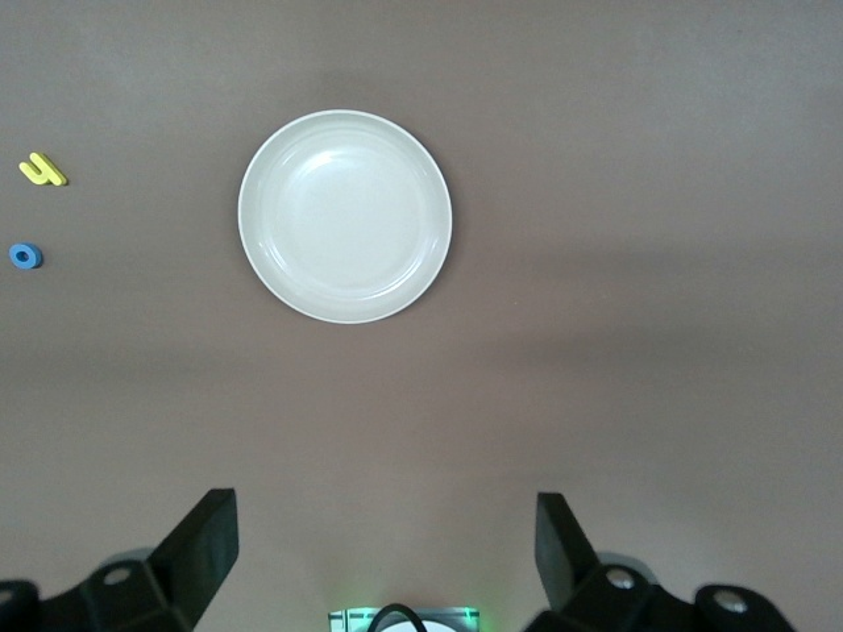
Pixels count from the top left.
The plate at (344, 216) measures 19.8 centimeters across.
